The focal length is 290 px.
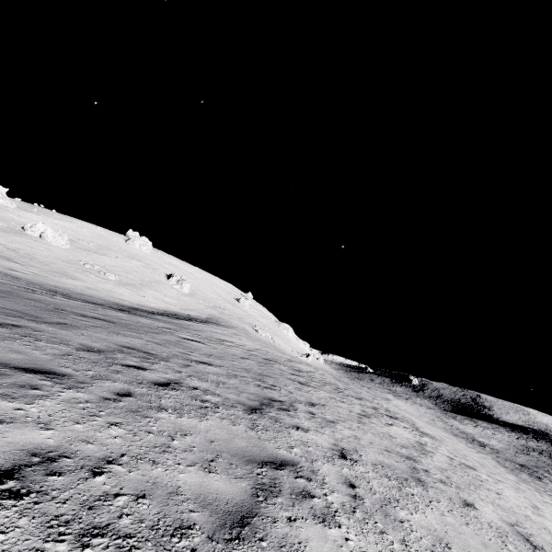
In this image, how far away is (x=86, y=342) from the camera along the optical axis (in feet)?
24.5

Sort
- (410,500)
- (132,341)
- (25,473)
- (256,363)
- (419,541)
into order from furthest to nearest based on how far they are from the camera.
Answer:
(256,363), (132,341), (410,500), (419,541), (25,473)

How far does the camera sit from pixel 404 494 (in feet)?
17.9

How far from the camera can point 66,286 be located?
31.9 meters

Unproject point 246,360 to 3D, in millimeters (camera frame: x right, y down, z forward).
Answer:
(-1579, 4429, 15108)

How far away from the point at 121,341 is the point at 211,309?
53.9 metres

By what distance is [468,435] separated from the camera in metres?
49.5

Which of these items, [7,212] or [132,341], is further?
[7,212]

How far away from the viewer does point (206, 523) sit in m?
2.69

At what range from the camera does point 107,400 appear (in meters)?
4.51

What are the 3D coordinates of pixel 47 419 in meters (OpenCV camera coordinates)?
(-2.75, 1.73, 3.43)

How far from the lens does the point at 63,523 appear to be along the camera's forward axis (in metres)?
2.15

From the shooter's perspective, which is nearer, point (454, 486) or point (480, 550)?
point (480, 550)

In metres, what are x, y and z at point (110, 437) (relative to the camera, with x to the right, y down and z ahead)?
(-2.04, 2.01, 3.54)

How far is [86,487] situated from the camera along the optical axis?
8.50 ft

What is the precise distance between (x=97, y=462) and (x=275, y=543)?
6.49 feet

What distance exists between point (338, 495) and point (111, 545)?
3.28 metres

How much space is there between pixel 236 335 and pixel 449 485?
25.6 metres

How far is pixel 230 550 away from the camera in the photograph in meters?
2.48

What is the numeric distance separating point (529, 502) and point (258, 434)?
40.4 feet

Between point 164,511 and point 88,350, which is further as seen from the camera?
point 88,350

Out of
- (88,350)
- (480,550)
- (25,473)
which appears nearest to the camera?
(25,473)

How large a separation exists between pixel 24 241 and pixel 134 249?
103 feet
